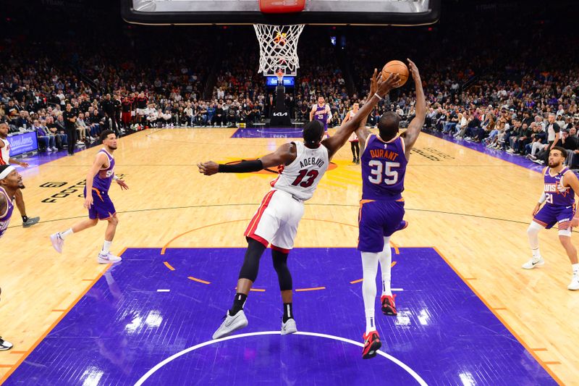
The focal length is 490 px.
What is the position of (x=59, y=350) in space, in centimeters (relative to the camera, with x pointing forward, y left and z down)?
(418, 196, 135)

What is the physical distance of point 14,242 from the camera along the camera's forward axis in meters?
7.08

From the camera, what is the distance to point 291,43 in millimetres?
16844

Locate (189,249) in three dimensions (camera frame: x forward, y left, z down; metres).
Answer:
(6.77, 1.38, 0.78)

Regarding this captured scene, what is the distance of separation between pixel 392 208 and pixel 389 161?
409 millimetres

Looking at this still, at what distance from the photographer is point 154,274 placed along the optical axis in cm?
586

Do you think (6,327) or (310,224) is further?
(310,224)

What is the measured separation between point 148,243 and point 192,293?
194 centimetres

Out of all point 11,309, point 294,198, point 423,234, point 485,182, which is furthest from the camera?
point 485,182

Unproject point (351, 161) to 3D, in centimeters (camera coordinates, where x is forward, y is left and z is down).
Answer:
(1427, -180, -93)

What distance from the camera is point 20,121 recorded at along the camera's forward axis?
48.9 ft

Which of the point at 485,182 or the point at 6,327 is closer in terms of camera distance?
the point at 6,327

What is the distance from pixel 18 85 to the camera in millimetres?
20547

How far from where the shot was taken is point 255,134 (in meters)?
21.0

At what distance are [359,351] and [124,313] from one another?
2350 mm

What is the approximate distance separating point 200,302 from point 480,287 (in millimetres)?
3146

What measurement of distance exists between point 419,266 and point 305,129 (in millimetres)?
2944

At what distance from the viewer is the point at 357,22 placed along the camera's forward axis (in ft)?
42.5

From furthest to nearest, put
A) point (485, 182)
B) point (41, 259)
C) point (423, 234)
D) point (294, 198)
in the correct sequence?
1. point (485, 182)
2. point (423, 234)
3. point (41, 259)
4. point (294, 198)

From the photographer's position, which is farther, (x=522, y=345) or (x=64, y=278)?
(x=64, y=278)

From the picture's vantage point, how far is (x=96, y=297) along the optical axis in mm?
5246

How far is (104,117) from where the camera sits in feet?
63.5

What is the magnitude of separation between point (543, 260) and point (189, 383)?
16.0ft
